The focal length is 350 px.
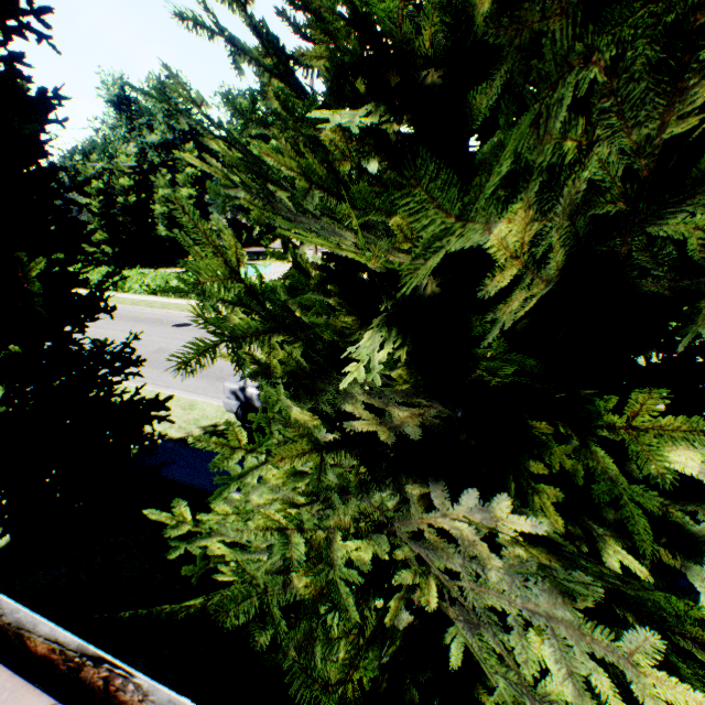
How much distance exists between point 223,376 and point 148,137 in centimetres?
5966

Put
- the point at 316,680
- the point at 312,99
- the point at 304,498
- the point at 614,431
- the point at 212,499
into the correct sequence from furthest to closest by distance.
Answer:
1. the point at 304,498
2. the point at 212,499
3. the point at 312,99
4. the point at 316,680
5. the point at 614,431

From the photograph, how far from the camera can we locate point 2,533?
448 centimetres

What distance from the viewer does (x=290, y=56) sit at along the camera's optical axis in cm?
165

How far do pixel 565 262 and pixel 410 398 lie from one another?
3.09 ft

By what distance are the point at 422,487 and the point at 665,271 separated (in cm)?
140

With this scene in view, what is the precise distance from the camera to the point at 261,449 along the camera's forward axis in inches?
97.1

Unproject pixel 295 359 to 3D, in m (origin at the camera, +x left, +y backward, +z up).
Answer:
(0.27, -1.69, -0.03)

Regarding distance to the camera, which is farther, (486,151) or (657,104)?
(486,151)

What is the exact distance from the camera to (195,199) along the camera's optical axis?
51969 millimetres

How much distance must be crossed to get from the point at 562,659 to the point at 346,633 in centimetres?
78

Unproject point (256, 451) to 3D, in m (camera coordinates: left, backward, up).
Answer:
(0.67, -2.45, -0.69)

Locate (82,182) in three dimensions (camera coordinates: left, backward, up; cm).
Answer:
(413, -539, 260)

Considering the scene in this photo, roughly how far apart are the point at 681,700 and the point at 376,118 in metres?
1.90

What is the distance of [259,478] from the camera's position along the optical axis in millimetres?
7383

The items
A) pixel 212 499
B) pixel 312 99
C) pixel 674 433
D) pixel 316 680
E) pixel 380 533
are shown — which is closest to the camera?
pixel 674 433

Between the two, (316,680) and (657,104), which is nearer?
(657,104)

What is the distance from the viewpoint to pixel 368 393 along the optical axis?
173cm

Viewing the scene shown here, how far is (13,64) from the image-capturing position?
415cm

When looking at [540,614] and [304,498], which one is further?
[304,498]

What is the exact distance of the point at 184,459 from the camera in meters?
7.94

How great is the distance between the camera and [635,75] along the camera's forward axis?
71 centimetres

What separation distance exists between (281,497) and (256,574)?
5.08ft
